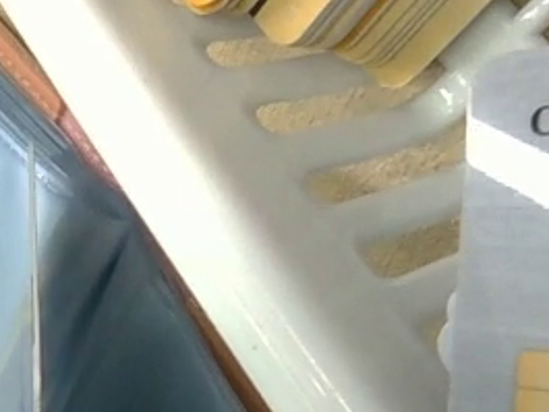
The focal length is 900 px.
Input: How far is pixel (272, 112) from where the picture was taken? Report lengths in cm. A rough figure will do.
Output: 10
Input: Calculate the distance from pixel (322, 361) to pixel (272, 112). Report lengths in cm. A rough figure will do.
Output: 3
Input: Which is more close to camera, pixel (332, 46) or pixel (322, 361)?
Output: pixel (322, 361)
